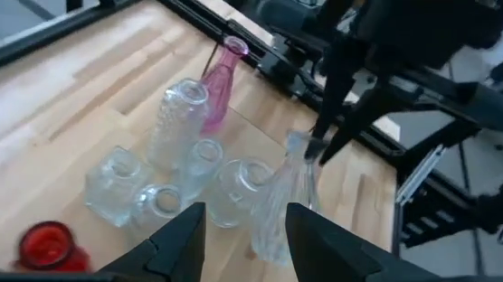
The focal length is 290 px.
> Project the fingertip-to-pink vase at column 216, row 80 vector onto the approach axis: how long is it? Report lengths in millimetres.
334 millimeters
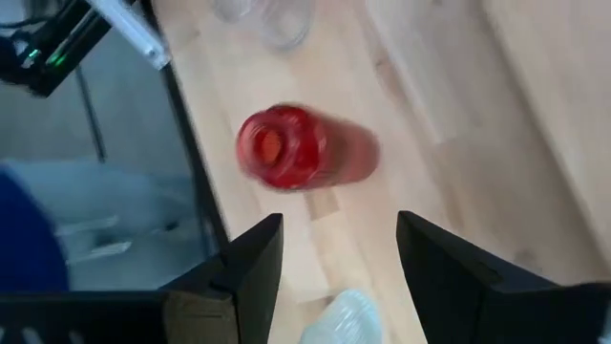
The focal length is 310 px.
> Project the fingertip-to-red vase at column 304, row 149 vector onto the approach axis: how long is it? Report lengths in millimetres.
54 millimeters
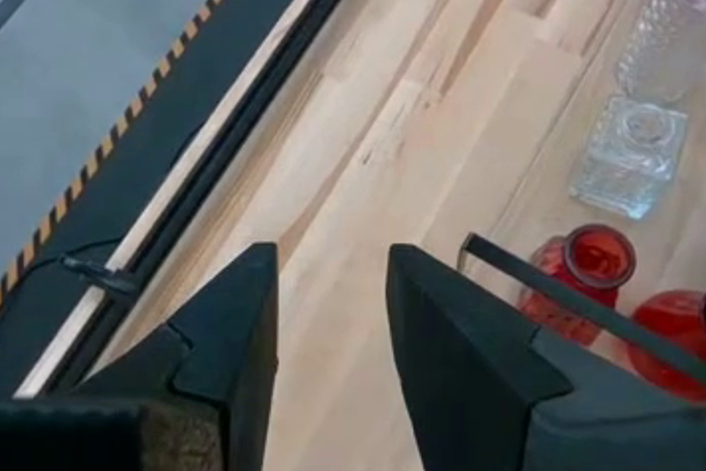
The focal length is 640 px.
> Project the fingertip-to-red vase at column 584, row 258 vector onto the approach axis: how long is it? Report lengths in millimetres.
215 millimeters
